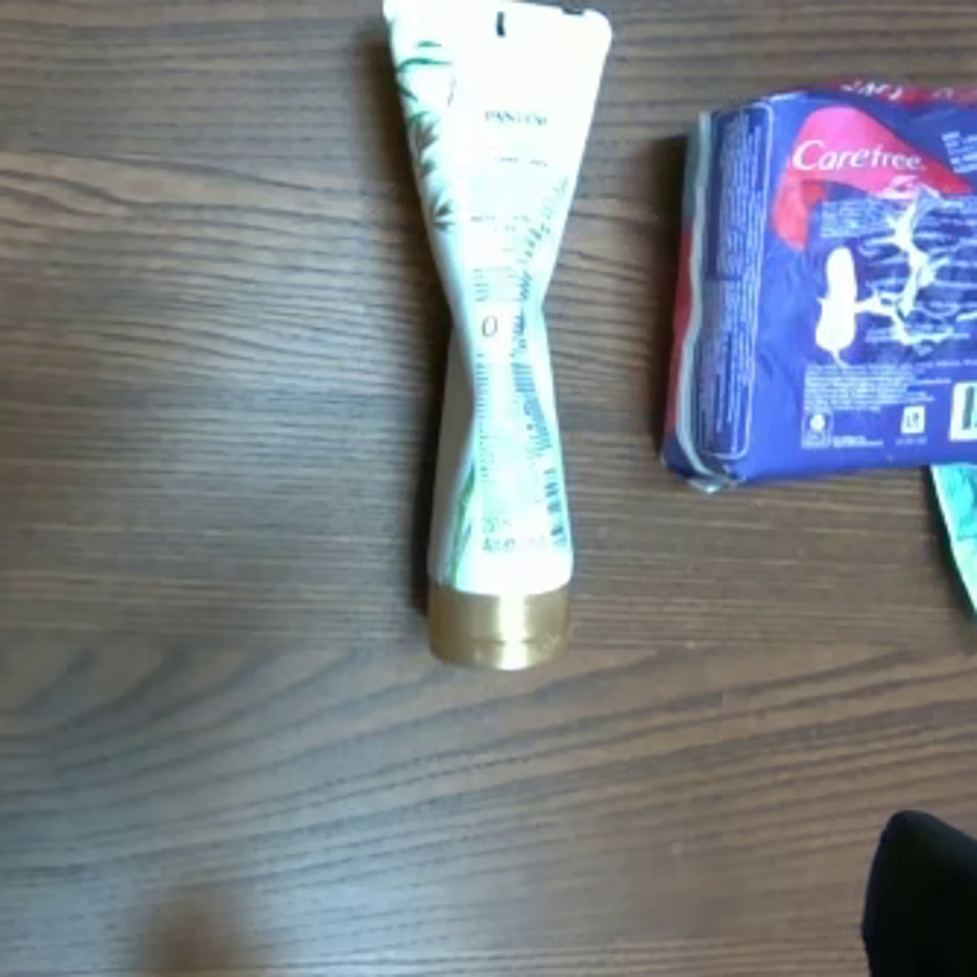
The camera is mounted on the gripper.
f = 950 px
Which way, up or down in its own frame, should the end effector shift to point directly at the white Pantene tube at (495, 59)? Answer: Up
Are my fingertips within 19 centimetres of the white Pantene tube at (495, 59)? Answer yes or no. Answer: No
